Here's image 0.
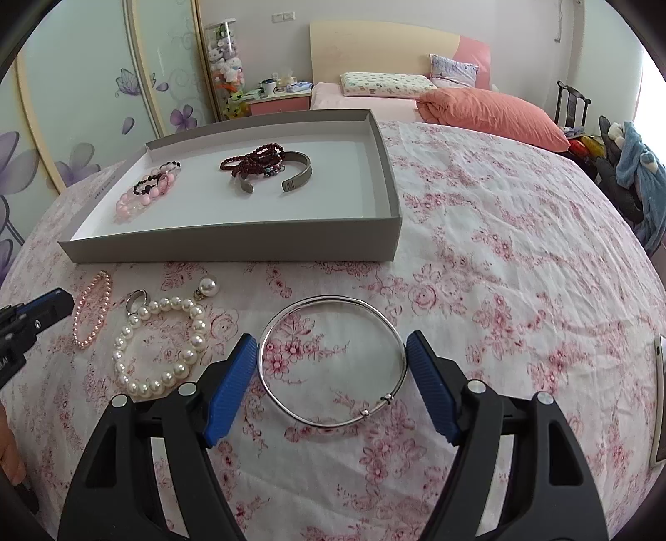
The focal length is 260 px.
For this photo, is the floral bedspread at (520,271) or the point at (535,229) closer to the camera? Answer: The floral bedspread at (520,271)
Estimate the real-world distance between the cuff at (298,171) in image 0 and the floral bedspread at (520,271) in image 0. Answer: About 20.2 cm
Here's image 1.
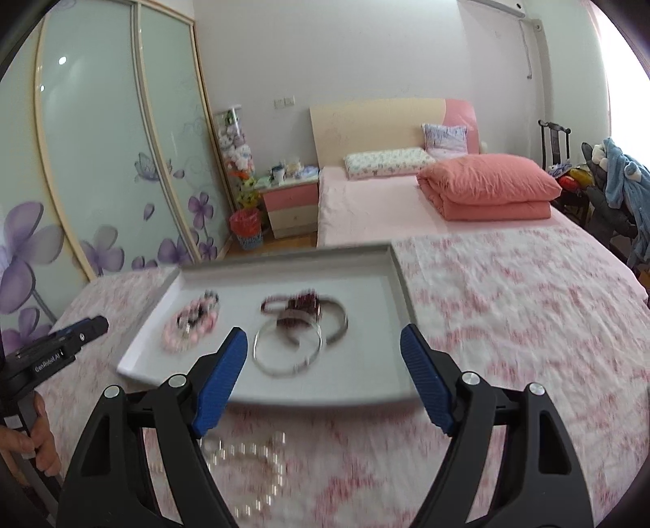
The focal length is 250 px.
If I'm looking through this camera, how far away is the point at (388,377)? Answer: About 19.3 cm
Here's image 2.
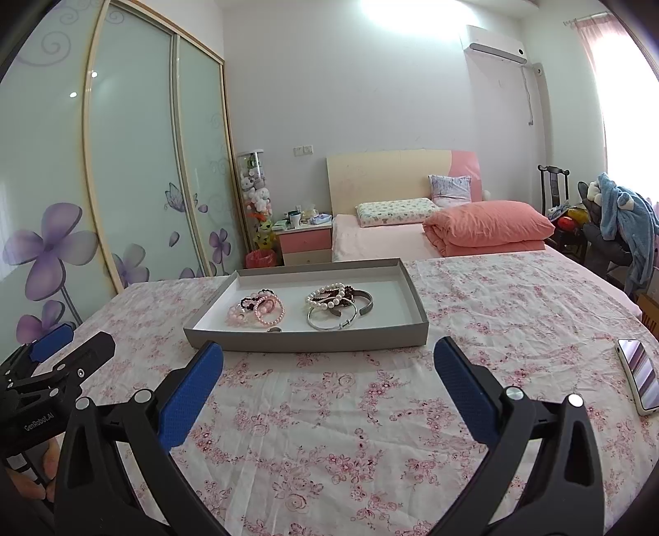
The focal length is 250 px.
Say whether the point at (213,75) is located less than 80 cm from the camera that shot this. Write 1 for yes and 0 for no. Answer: 0
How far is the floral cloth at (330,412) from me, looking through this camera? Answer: About 21.5 cm
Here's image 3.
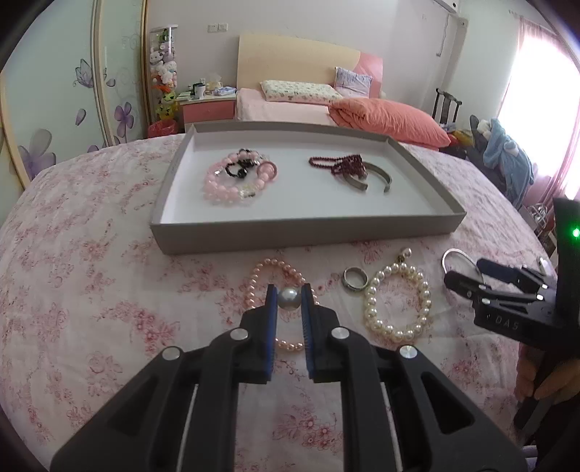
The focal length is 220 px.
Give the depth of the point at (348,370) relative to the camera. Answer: About 5.7 cm
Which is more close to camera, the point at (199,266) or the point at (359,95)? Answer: The point at (199,266)
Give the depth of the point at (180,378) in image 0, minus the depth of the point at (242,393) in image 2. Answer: -13.6 cm
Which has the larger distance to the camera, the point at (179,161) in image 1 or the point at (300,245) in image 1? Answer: The point at (300,245) in image 1
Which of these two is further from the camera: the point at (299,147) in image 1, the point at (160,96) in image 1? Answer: The point at (299,147) in image 1
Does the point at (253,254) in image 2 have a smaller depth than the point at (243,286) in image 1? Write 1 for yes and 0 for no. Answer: 0
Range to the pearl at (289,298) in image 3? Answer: About 11.5 cm
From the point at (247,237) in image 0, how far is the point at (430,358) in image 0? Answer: About 11.2 cm
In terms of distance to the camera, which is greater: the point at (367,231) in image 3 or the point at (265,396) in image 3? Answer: The point at (367,231) in image 3
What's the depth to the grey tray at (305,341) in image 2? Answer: About 29.0 cm
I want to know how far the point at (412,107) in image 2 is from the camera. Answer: About 193.7 cm
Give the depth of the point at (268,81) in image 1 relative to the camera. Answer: About 166.5 cm
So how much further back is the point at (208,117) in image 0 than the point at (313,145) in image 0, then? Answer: About 142.4 cm
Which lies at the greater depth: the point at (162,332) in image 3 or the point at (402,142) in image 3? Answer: The point at (402,142) in image 3
